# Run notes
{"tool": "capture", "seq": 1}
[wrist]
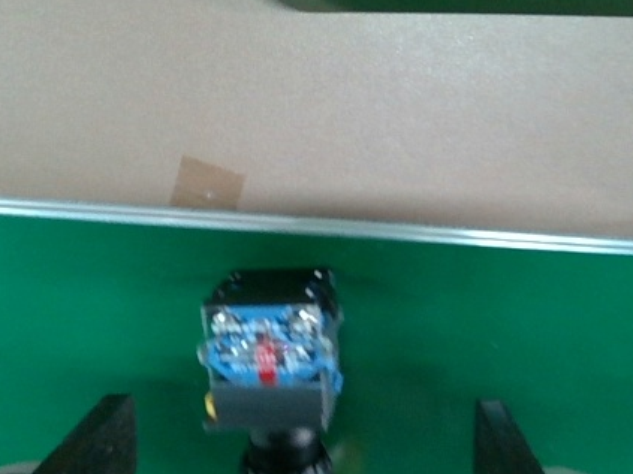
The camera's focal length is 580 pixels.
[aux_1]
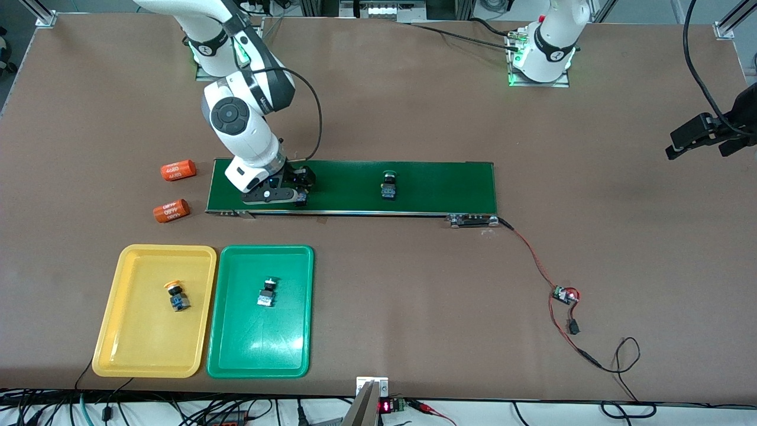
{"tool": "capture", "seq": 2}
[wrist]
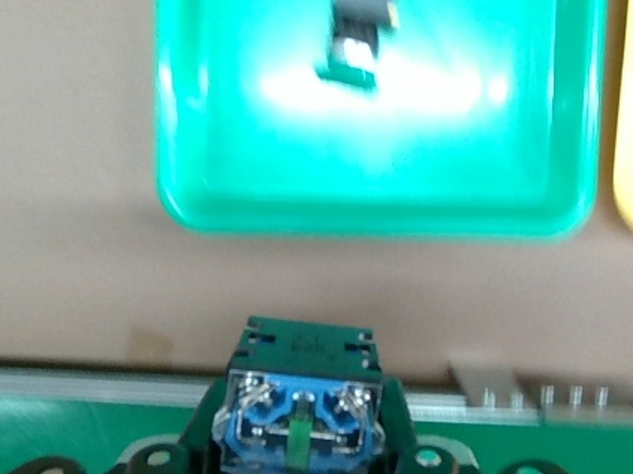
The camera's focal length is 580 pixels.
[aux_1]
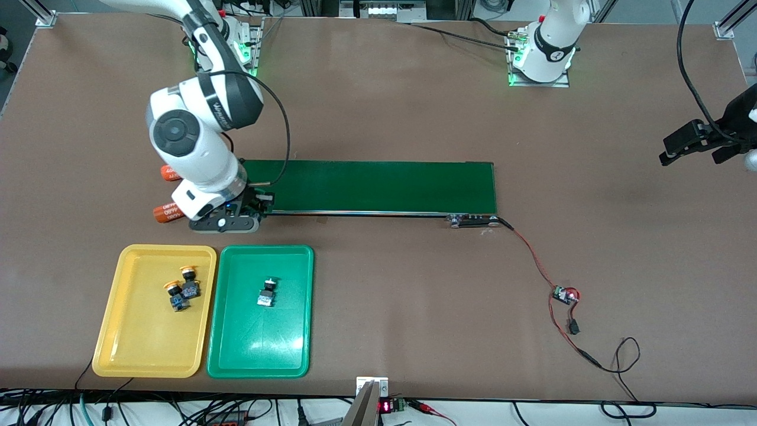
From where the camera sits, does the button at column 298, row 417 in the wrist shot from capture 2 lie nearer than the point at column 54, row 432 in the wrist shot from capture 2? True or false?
true
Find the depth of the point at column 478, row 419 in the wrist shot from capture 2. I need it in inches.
11.6 in
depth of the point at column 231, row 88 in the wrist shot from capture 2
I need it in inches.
13.7 in
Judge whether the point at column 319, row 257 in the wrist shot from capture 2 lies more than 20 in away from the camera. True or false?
false
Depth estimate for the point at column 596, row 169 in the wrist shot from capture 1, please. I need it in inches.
9.0 in
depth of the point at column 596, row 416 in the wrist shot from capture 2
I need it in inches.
11.6 in
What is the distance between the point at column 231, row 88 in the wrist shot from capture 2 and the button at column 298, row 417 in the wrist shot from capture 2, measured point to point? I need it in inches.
10.4 in
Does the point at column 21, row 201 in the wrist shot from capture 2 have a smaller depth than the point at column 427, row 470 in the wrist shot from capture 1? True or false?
false
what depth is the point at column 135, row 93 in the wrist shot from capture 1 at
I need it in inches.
9.9 in
